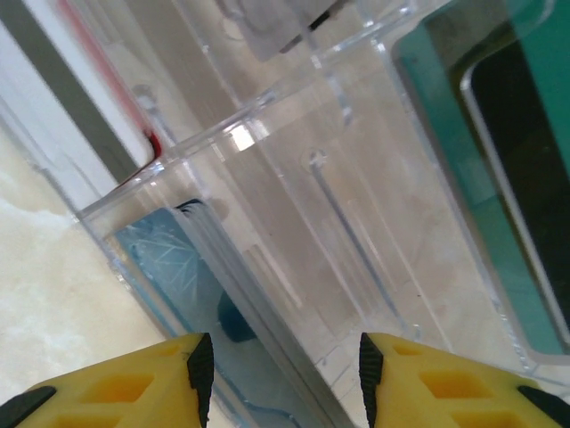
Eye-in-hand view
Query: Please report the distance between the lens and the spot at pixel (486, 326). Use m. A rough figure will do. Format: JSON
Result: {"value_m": 0.19}
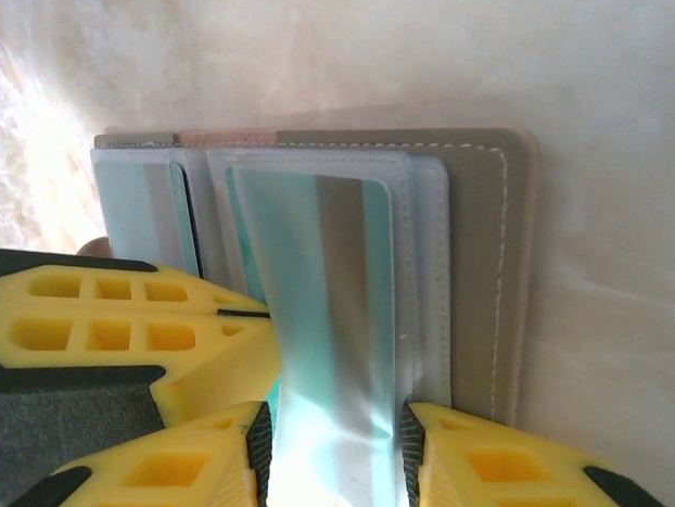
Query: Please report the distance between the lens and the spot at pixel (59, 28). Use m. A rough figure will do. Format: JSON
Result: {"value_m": 0.16}
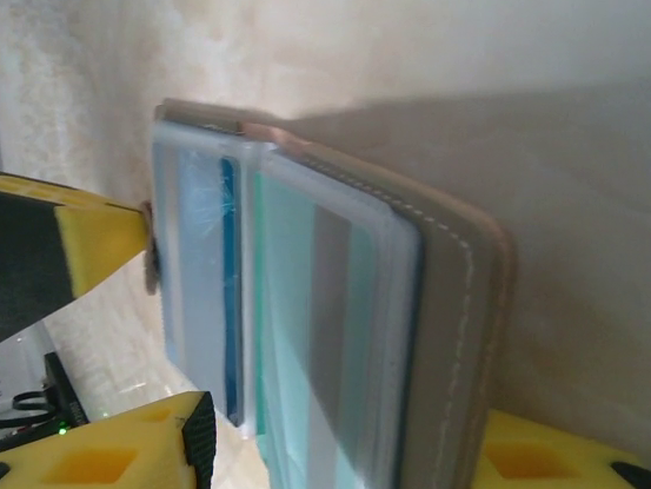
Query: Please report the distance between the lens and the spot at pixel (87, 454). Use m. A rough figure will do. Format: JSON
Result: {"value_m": 0.07}
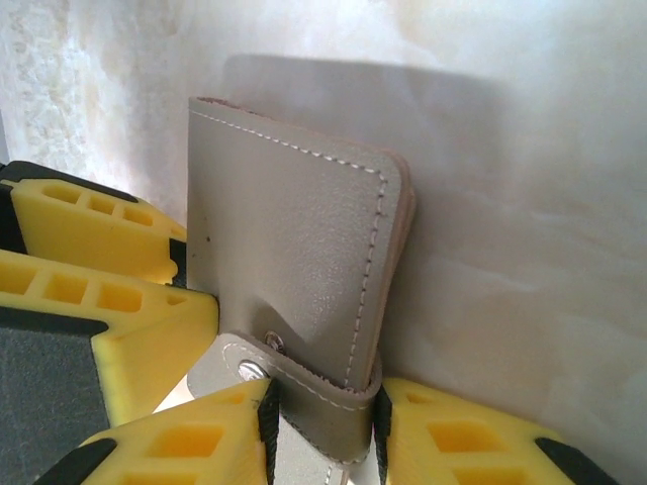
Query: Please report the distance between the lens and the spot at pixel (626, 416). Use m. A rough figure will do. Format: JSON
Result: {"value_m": 0.06}
